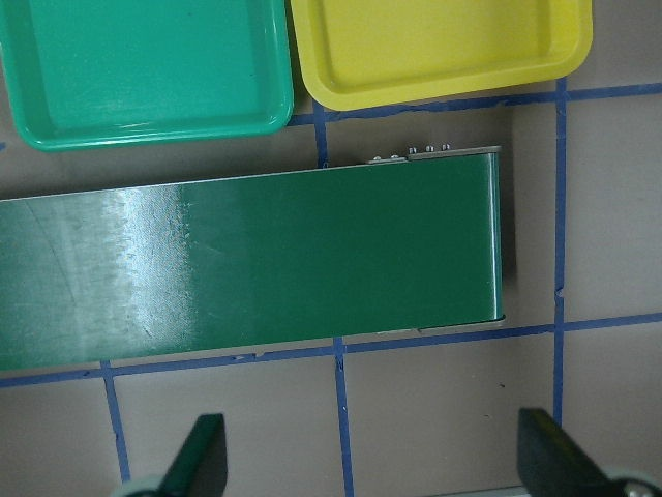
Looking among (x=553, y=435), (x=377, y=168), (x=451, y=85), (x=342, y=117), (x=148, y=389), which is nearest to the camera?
(x=553, y=435)

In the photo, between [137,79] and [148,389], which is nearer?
[137,79]

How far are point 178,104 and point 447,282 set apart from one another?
29.8 cm

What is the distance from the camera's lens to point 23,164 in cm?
46.0

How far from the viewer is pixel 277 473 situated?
541 mm

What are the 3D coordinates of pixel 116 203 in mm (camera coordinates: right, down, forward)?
(-182, -38, 404)

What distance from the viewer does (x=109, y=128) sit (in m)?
0.451

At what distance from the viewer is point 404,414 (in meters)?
0.531

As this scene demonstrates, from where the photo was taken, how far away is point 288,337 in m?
0.431

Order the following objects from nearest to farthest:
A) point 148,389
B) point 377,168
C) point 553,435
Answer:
point 553,435 → point 377,168 → point 148,389

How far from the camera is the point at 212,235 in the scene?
1.352ft

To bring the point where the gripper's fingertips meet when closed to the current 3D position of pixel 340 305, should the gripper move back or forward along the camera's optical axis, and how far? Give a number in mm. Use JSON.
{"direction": "forward", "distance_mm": 268}

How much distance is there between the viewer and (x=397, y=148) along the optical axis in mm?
471

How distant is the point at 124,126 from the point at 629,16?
1.605 feet

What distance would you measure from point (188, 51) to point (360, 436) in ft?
1.421

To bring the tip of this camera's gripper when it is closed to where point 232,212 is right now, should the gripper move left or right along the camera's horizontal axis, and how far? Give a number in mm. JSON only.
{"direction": "left", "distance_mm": 98}

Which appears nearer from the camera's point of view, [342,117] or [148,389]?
[342,117]

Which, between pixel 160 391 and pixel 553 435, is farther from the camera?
pixel 160 391

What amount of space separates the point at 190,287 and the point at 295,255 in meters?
0.095

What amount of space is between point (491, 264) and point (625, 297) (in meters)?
0.197

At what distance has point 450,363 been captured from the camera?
1.708 ft

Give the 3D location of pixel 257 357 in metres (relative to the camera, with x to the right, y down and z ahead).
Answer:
(-0.081, 0.115, 0.509)

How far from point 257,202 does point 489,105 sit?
0.245 meters

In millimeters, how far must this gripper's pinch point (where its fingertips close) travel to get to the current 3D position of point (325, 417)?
390

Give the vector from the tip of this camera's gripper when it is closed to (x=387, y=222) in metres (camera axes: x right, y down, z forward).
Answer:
(0.035, -0.080, 0.255)

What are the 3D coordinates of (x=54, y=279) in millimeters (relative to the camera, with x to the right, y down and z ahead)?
(-240, 26, 414)

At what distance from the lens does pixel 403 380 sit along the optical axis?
522 mm
